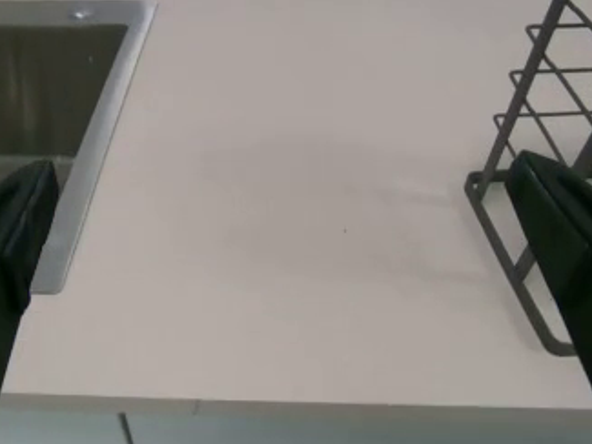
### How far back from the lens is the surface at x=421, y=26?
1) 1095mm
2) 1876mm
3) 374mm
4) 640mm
4)

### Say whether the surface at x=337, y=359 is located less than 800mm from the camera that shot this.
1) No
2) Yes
2)

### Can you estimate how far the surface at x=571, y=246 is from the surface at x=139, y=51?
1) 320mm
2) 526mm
2)

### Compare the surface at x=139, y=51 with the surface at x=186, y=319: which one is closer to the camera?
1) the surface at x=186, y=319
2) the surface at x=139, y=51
1)

